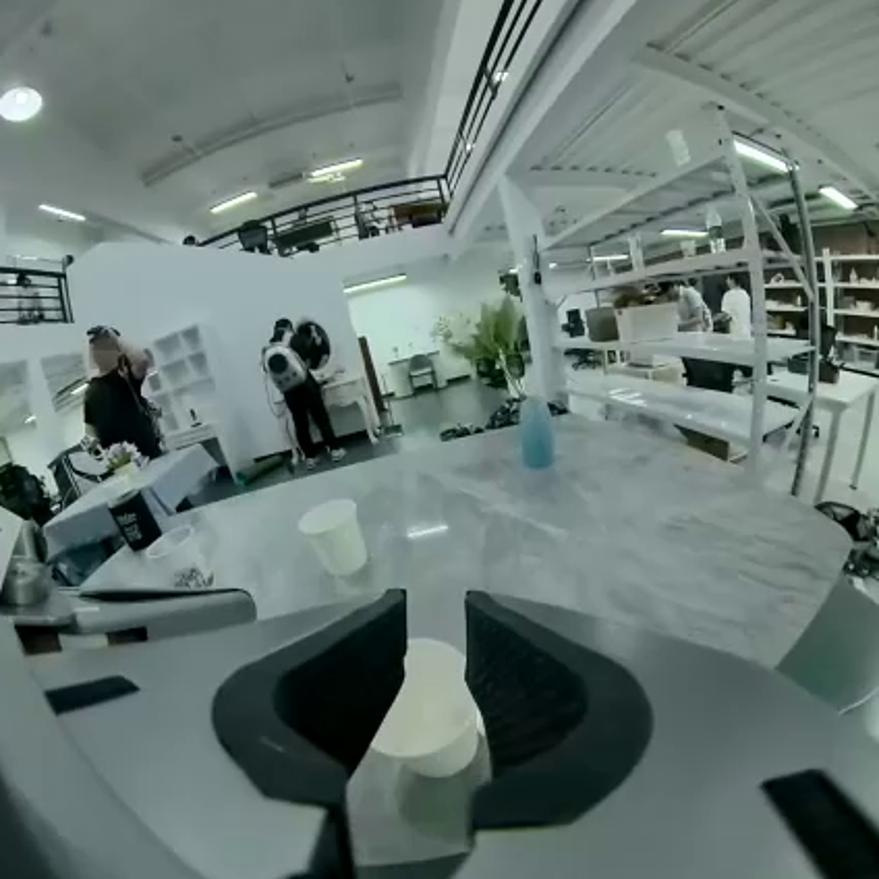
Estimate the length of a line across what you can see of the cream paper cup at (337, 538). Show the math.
Actual span ~ 5.8 cm
Endpoints: (315, 550), (360, 528)
Span in pixels = sqrt((360 - 315)**2 + (550 - 528)**2) = 50 px
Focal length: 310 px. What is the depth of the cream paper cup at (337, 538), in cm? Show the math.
Distance = focal length * actual span / span in pixels = 310 * 5.8 / 50 = 36.0 cm
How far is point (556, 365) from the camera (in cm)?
284.1
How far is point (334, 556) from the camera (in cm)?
34.5
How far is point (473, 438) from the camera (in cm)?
72.4
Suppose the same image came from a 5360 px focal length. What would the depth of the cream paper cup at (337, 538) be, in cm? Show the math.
Distance = focal length * actual span / span in pixels = 5360 * 5.8 / 50 = 621.8 cm
